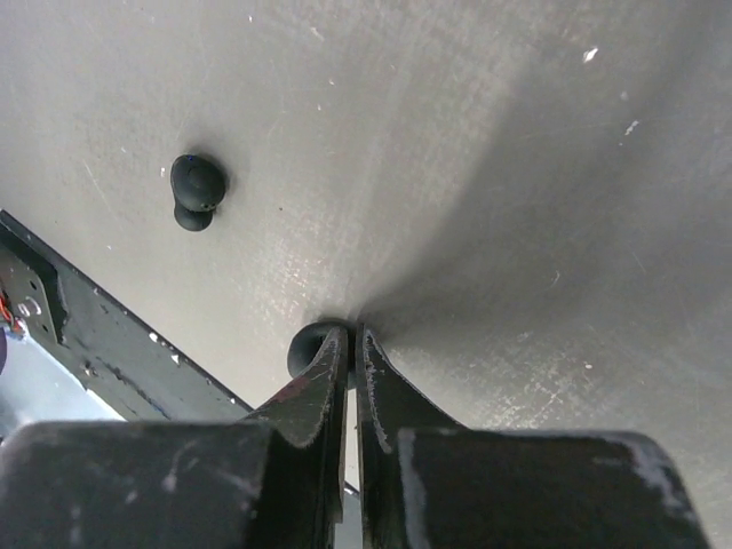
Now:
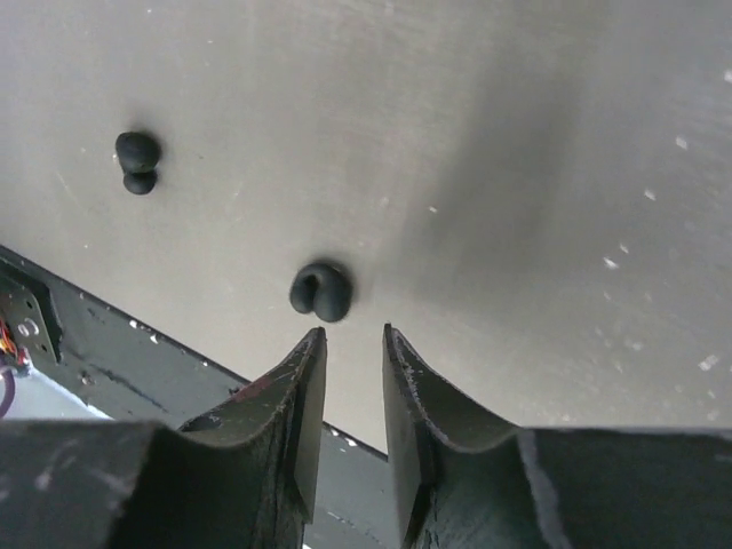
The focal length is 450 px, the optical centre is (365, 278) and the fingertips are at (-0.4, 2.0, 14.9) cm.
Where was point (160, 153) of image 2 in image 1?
[227, 189]
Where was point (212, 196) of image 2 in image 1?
[277, 248]
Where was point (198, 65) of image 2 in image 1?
[305, 104]
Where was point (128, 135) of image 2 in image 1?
[191, 164]
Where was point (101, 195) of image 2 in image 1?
[137, 204]
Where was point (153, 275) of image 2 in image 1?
[187, 301]
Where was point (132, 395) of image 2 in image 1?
[139, 398]
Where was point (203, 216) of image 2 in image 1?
[258, 263]
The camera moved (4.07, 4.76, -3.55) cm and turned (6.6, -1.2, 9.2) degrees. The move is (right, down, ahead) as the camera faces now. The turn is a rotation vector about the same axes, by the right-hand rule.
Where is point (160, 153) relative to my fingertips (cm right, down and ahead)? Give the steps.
In image 1: (227, 189)
Lens distortion: small
Corrected for the turn = (227, 189) rotated by (-6.6, 1.2, -9.2) degrees = (231, 264)
Shift in y = 264 − 153 = 111 px
Pixels from centre = 264 − 278 = -14 px
Depth = (focal length × move down − pixels from centre × move ahead) / shift = (450 × 4.76 − (-14) × (-3.55)) / 111 = (2142 − 49.7) / 111 = 2092.3 / 111 = 18.8 cm
Right of the camera ≈ -8.7 cm
Down from the camera ≈ -5.3 cm
From the fingertips = (right, down, depth) − fingertips = (-8.7, -5.3, 18.8) − (-0.4, 2.0, 14.9) = (-8.3, -7.3, 3.9) cm
Between the fingers? no
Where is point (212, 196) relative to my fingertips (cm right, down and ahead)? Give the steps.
In image 1: (277, 248)
Lens distortion: small
Corrected for the turn = (277, 248) rotated by (-6.6, 1.2, -9.2) degrees = (287, 313)
Shift in y = 313 − 196 = 117 px
Pixels from centre = 313 − 278 = 35 px
Depth = (focal length × move down − pixels from centre × move ahead) / shift = (450 × 4.76 − 35 × (-3.55)) / 117 = (2142 − (-124.25)) / 117 = 2266.25 / 117 = 19.4 cm
Right of the camera = (x − centre x) × depth / focal length = (212 − 365) × 19.4 / 450 = -6.6 cm
Down from the camera = (y − centre y) × depth / focal length = (196 − 278) × 19.4 / 450 = -3.5 cm
From the fingertips = (right, down, depth) − fingertips = (-6.6, -3.5, 19.4) − (-0.4, 2.0, 14.9) = (-6.2, -5.5, 4.5) cm
Between the fingers? no
